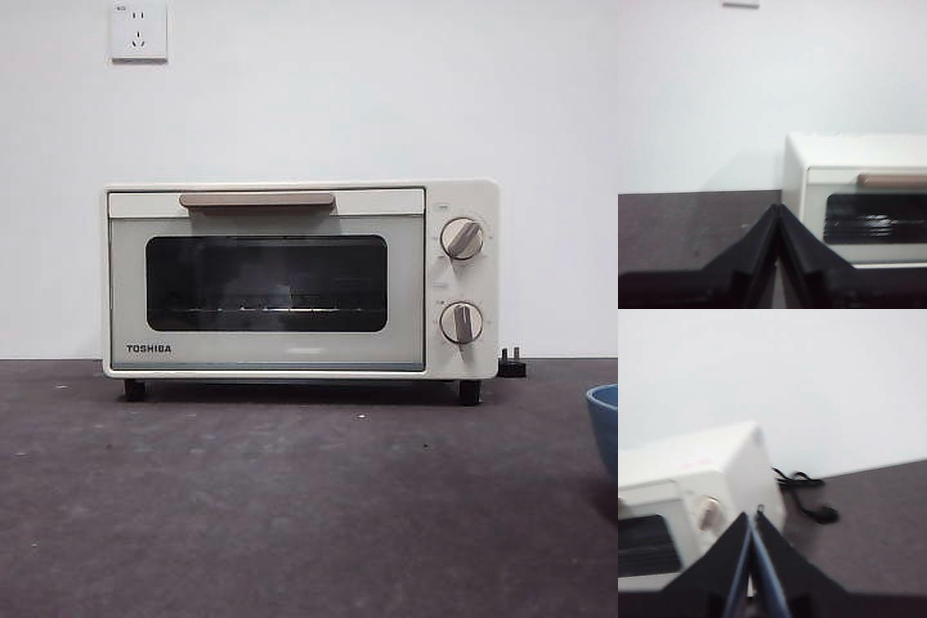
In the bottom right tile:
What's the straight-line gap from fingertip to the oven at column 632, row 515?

38.5cm

